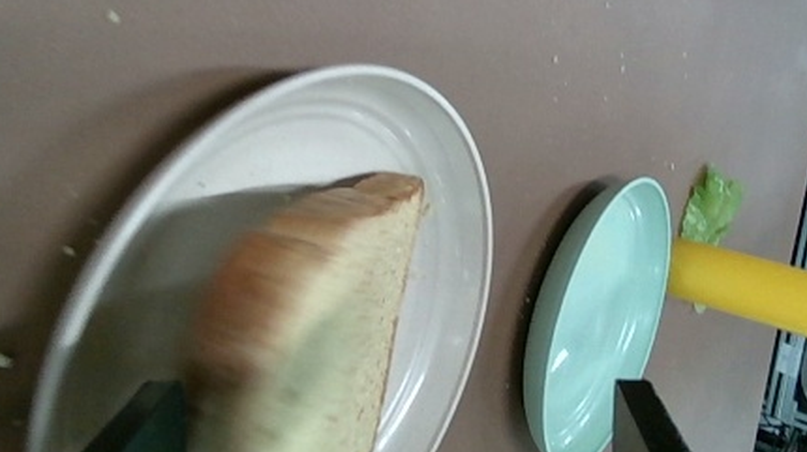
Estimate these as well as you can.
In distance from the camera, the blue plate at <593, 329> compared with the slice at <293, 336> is farther.
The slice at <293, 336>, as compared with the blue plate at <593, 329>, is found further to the left in the image.
